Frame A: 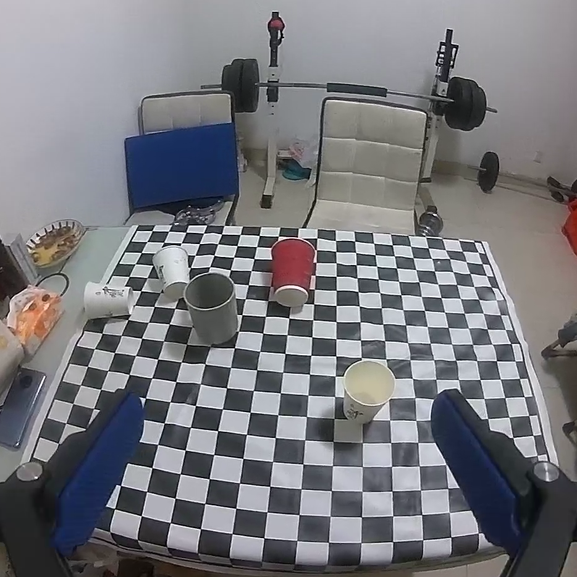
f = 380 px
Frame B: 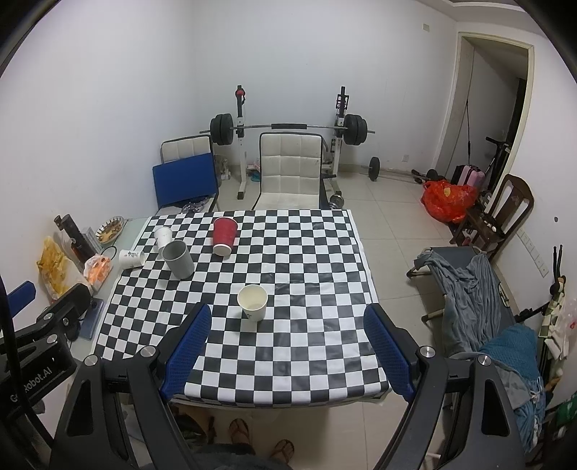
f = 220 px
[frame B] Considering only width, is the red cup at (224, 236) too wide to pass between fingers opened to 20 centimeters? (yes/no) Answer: No.
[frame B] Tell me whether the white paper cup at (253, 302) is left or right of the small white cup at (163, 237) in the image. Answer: Right.
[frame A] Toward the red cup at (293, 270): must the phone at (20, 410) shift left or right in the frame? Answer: Right.
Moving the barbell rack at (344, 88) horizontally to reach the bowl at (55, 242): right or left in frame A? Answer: Left.
